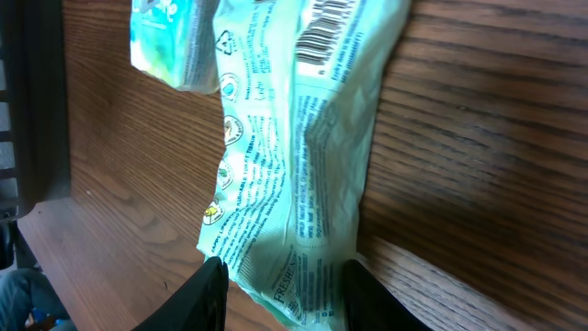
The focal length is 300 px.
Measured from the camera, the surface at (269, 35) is 9.8 centimeters away.
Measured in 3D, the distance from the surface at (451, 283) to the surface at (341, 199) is 4.6 centimeters.
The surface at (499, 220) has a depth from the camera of 8.8 centimeters.
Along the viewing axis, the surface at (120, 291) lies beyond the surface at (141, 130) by 7.0 centimeters.
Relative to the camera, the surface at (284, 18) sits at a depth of 9.4 centimeters.
